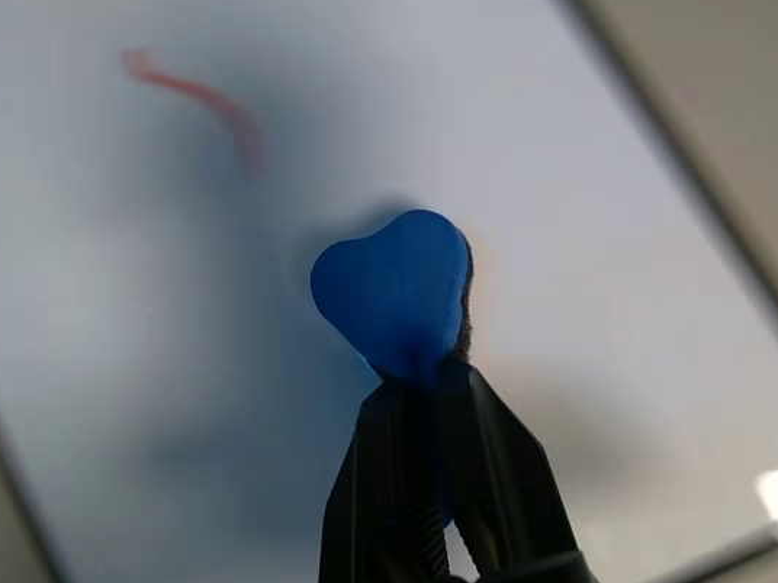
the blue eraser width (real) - 3.7 centimeters
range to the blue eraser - 13.6 centimeters
